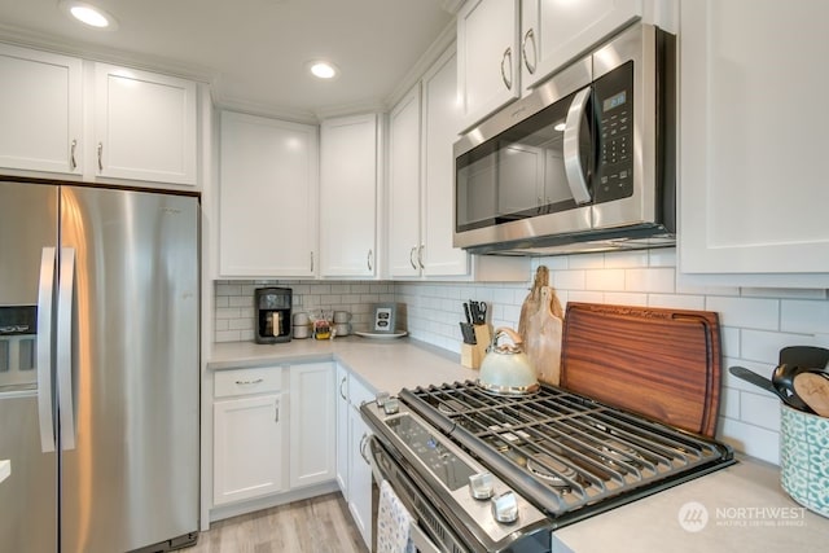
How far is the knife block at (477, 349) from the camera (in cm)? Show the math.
Opposite edges: (487, 323), (467, 368)
True size ≈ 23.5 cm
Apparent size = √((487 − 467)² + (368 − 323)²) = 49 px
Focal length ≈ 380 px
Distance from the camera = focal length × true size / apparent size = 380 × 23.5 / 49 = 182.2 cm
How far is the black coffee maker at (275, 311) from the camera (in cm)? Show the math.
Opposite edges: (272, 286), (272, 343)
True size ≈ 37.8 cm
Apparent size = 343 − 286 = 57 px
Distance from the camera = focal length × true size / apparent size = 380 × 37.8 / 57 = 252.0 cm
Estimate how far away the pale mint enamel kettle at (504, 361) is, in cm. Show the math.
Opposite edges: (508, 327), (508, 395)
True size ≈ 23.5 cm
Apparent size = 395 − 327 = 68 px
Distance from the camera = focal length × true size / apparent size = 380 × 23.5 / 68 = 131.3 cm
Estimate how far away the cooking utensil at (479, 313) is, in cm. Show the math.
Opposite edges: (478, 300), (478, 325)
True size ≈ 11.9 cm
Apparent size = 325 − 300 = 25 px
Distance from the camera = focal length × true size / apparent size = 380 × 11.9 / 25 = 180.9 cm
